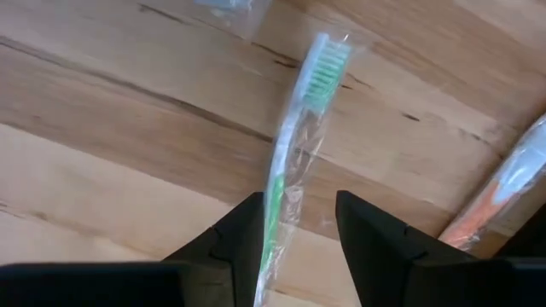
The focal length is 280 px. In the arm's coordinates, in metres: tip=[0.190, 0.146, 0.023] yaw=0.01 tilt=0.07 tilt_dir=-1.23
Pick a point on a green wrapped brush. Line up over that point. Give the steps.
Green wrapped brush: pixel (293, 158)
Where the gripper would land: (297, 160)
Gap right in the picture ≈ -0.002 m
Gap up in the picture ≈ 0.001 m
Picture right, in the arm's axes = (cos(yaw), sin(yaw)) = (cos(0.01), sin(0.01)) = (1.000, 0.010)
Picture up, in the arm's axes = (-sin(yaw), cos(yaw)) = (-0.010, 1.000)
Move = gap right × picture right + gap up × picture up = -0.002 × (1.000, 0.010) + 0.001 × (-0.010, 1.000) = (-0.002, 0.001) m
New position = tip + move = (0.190, 0.146) + (-0.002, 0.001) = (0.188, 0.147) m
Length of the move = √((-0.002)² + 0.001²) = 0.002 m
Already lined up (within 0.02 m)? 0.002 < 0.02, so yes
